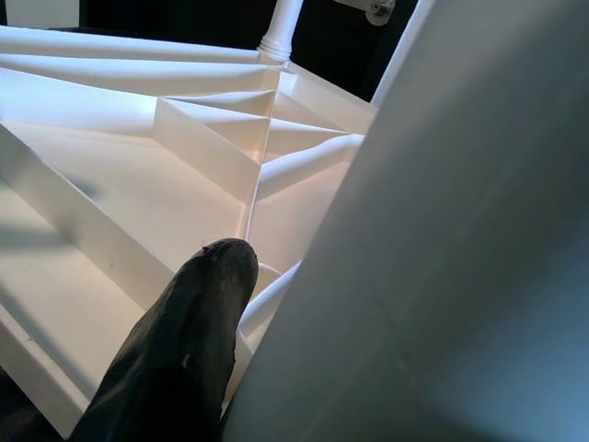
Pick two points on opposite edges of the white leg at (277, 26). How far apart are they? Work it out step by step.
True size: about 3.1 cm
Edge pixels: (269, 24), (293, 31)
Apparent size = sqrt((293 - 269)^2 + (31 - 24)^2) = 25 px
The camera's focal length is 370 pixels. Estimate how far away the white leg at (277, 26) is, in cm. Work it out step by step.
Depth = focal length * true size / apparent size = 370 * 3.1 / 25 = 45.9 cm
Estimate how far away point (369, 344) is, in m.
0.073
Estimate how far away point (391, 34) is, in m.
0.577
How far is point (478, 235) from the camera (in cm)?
6.6
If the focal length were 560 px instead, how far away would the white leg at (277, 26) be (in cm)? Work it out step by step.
Depth = focal length * true size / apparent size = 560 * 3.1 / 25 = 69.4 cm
